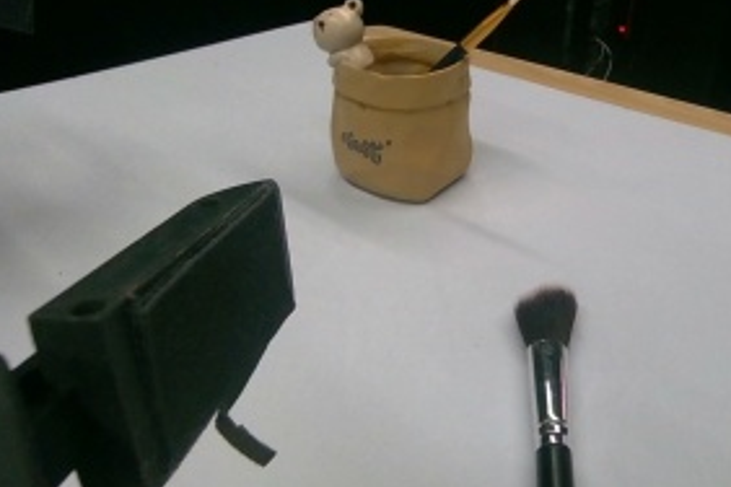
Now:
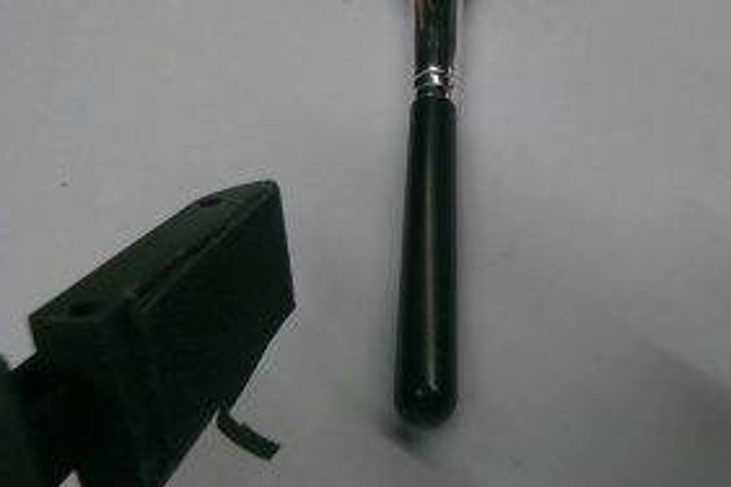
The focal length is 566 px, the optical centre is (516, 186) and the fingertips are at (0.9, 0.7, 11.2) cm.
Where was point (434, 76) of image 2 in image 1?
[554, 425]
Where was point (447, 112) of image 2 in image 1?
[565, 457]
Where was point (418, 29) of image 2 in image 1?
[537, 381]
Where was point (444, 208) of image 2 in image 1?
out of view
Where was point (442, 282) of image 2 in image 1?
out of view
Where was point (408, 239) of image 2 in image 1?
out of view
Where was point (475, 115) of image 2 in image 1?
[584, 454]
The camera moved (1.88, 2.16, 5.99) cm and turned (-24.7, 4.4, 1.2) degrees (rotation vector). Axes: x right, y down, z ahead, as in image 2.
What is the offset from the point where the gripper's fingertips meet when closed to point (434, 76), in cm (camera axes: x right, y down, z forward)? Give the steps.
In image 1: (554, 425)
Lens distortion: small
Corrected for the turn = (554, 425) rotated by (24.7, -4.4, -1.2) degrees = (511, 168)
Disparity in y = 168 - 76 = 92 px
Pixels from centre = 168 - 186 = -18 px
Depth = (focal length × move down - pixels from centre × move ahead) / disparity = (566 × 2.16 - (-18) × 5.99) / 92 = (1222.56 - (-107.82)) / 92 = 1330.38 / 92 = 14.5 cm
Right of the camera = (x - centre x) × depth / focal length = (434 - 516) × 14.5 / 566 = -2.1 cm
Down from the camera = (y - centre y) × depth / focal length = (76 - 186) × 14.5 / 566 = -2.8 cm
Offset = (right, down, depth) - fingertips = (-2.1, -2.8, 14.5) - (0.9, 0.7, 11.2) = (-3.0, -3.5, 3.3) cm
Would the fingertips close on that exact spot? no
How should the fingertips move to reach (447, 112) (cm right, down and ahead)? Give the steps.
In image 1: (565, 457)
Lens distortion: small
Corrected for the turn = (565, 457) rotated by (24.7, -4.4, -1.2) degrees = (521, 194)
Disparity in y = 194 - 112 = 82 px
Pixels from centre = 194 - 186 = 8 px
Depth = (focal length × move down - pixels from centre × move ahead) / disparity = (566 × 2.16 - 8 × 5.99) / 82 = (1222.56 - 47.92) / 82 = 1174.64 / 82 = 14.3 cm
Right of the camera = (x - centre x) × depth / focal length = (447 - 516) × 14.3 / 566 = -1.7 cm
Down from the camera = (y - centre y) × depth / focal length = (112 - 186) × 14.3 / 566 = -1.9 cm
Offset = (right, down, depth) - fingertips = (-1.7, -1.9, 14.3) - (0.9, 0.7, 11.2) = (-2.6, -2.6, 3.1) cm
Would the fingertips close on that exact spot? no
